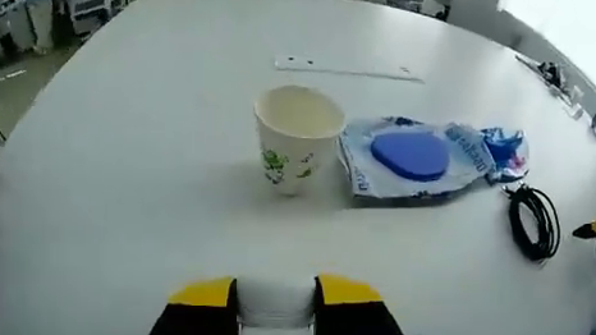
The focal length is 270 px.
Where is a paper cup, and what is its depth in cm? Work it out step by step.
Position in the image: (299, 120)
Edges: (295, 86), (308, 179)
Span in pixels = √((308 − 295)² + (179 − 86)²) = 94 px
Physical span ≈ 8.4 cm
Distance from the camera = focal length × physical span / span in pixels = 270 × 8.4 / 94 = 24.1 cm
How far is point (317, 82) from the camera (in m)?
0.40
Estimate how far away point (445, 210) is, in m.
0.25
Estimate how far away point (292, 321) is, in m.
0.09
